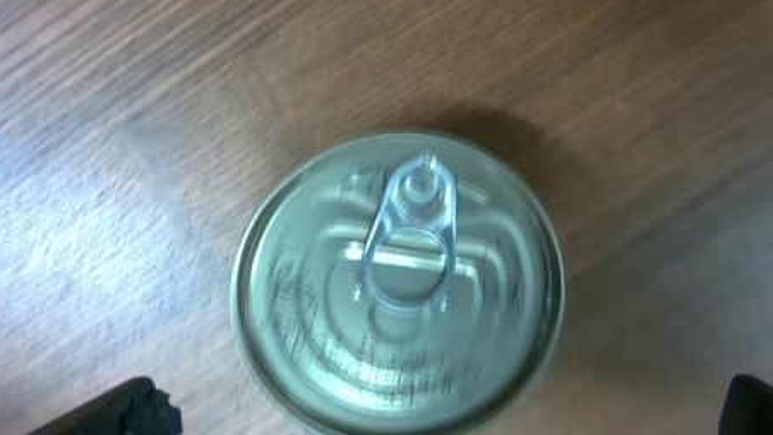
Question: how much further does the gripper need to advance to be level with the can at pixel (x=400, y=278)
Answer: 0.04 m

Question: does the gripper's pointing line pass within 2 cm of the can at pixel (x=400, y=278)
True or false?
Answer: true

